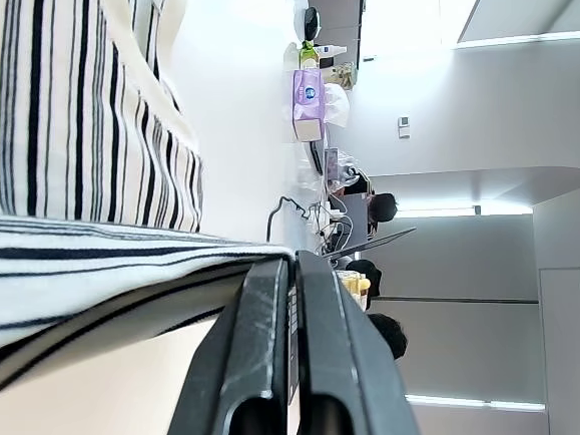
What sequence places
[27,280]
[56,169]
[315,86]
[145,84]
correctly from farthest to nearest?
[315,86]
[145,84]
[56,169]
[27,280]

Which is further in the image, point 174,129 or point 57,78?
point 174,129

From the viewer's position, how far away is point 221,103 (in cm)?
31.9

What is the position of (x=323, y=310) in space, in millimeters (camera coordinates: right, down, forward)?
(7, 20, 65)

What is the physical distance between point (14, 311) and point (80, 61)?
0.111 meters

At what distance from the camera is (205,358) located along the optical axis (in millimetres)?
59

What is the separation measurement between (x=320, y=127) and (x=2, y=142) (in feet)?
2.208

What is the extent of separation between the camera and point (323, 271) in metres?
0.081

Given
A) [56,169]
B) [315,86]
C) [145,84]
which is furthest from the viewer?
[315,86]

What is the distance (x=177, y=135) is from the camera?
0.214m

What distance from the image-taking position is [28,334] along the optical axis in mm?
86

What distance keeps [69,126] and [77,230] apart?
58mm

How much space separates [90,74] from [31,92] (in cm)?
3.2

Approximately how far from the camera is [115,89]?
160mm

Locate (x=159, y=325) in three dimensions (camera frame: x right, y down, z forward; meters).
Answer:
(-0.041, 0.034, 0.095)

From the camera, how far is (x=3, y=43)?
0.111 meters

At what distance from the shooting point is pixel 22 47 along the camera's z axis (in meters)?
0.117

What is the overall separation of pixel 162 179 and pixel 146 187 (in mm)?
16

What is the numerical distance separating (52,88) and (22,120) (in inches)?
0.80

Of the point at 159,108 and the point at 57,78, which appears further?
the point at 159,108

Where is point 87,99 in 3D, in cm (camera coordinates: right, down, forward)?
(-9.2, -5.3, 14.5)

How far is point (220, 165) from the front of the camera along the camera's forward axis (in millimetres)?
311

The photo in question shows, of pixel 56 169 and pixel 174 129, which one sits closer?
pixel 56 169
